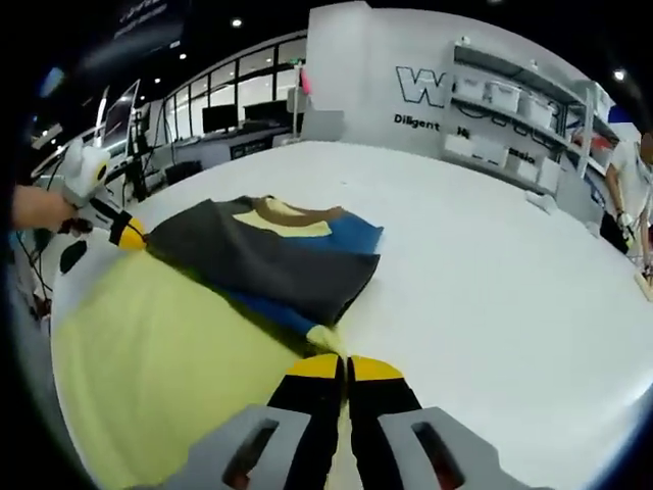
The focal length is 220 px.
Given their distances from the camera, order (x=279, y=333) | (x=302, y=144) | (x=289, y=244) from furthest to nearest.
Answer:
(x=302, y=144) → (x=289, y=244) → (x=279, y=333)

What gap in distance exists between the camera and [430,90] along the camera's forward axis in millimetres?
1717

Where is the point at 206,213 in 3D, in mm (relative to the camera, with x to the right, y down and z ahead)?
(-191, -60, 268)

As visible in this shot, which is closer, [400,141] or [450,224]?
[450,224]

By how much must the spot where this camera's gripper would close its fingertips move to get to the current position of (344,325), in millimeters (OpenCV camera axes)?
(-7, -3, 26)

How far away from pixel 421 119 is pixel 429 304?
2532mm

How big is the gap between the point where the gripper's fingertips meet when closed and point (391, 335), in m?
0.034

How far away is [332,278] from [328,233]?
8.2 centimetres

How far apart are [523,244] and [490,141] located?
6.382ft

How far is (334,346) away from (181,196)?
1.568ft

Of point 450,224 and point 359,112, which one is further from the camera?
point 359,112

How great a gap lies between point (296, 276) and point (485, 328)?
6.76 inches

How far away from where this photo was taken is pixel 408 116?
199.4 cm

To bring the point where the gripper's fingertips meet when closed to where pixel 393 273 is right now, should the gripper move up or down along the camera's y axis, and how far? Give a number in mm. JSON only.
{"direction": "up", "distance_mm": 38}

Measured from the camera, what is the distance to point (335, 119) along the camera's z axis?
6.486 feet

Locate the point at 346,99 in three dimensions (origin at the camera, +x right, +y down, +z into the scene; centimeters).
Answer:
(9.3, -177.6, 199.3)

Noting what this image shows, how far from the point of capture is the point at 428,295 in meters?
0.180

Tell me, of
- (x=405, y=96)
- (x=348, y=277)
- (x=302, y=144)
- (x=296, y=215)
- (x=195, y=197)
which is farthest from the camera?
(x=405, y=96)

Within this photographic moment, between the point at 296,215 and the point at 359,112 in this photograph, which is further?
the point at 359,112

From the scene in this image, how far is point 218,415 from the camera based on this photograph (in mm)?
88

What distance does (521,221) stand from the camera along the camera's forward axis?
0.351 meters

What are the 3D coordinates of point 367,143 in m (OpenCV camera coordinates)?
(0.352, -1.328, 2.304)

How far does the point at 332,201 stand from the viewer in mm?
337

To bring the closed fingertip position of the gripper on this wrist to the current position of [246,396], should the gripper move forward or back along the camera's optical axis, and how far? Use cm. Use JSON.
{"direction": "back", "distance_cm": 2.5}

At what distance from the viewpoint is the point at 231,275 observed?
0.178 metres

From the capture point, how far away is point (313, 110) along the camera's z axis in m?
2.017

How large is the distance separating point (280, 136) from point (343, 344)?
2.414 meters
